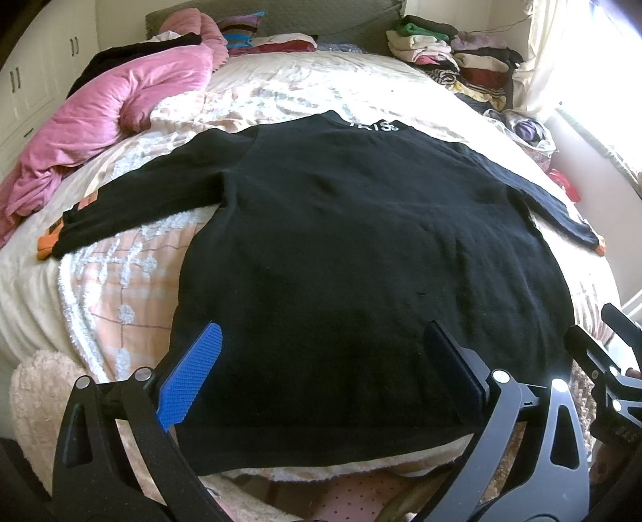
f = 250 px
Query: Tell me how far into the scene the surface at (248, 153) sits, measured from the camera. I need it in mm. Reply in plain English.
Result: From where the picture was taken, the surface at (248, 153) is about 284 mm away.
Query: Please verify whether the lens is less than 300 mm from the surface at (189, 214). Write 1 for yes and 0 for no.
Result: 1
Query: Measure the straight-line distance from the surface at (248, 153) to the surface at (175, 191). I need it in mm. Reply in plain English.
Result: Measured in 3D, the distance from the surface at (248, 153) to the surface at (175, 191) is 103 mm.
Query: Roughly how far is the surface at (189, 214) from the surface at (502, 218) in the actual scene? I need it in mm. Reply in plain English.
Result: The straight-line distance between the surface at (189, 214) and the surface at (502, 218) is 372 mm.
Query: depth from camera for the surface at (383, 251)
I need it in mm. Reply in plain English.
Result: The surface at (383, 251) is at a depth of 206 mm.
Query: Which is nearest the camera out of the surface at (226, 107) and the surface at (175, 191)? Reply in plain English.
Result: Comparing the surface at (226, 107) with the surface at (175, 191), the nearer to the camera is the surface at (175, 191).
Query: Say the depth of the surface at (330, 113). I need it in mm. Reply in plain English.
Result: From the lens, the surface at (330, 113) is about 367 mm away.
